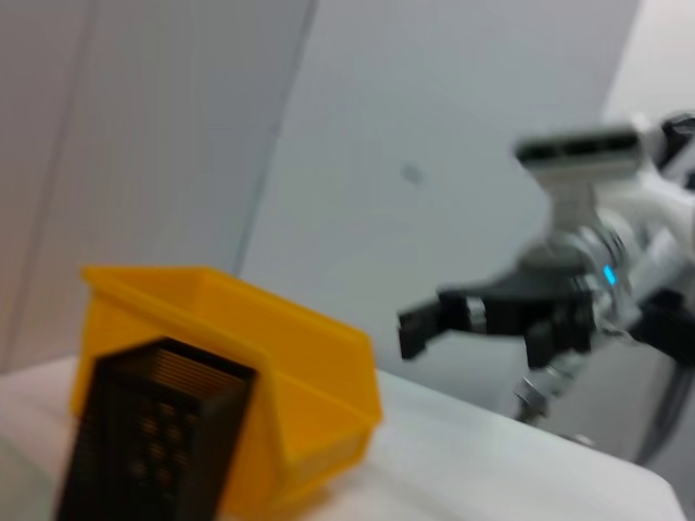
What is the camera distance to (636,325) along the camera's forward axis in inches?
74.05

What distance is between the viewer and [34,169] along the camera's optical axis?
512 mm

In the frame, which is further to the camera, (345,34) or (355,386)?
(345,34)

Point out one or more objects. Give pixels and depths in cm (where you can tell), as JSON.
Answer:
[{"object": "yellow bin", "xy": [234, 326]}, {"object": "pen holder", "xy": [151, 435], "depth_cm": 35.2}]

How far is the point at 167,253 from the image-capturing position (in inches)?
28.86

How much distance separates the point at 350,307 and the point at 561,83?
0.390 m

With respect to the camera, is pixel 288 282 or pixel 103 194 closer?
pixel 103 194

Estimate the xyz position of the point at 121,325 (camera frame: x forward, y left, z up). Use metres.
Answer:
(0.482, 0.159, -0.045)

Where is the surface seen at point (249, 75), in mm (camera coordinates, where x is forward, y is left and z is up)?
(774, 106, 219)

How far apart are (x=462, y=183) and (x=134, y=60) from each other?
0.439 meters

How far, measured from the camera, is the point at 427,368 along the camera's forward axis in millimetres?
881

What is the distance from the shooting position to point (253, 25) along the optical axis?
2.455 ft

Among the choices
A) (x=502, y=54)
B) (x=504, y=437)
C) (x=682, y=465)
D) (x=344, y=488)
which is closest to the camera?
(x=344, y=488)

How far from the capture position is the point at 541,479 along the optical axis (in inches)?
25.64

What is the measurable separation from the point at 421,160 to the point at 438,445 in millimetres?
374

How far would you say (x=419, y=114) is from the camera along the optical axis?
2.809 feet

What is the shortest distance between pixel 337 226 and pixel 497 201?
0.212 m

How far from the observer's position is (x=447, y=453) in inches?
25.56
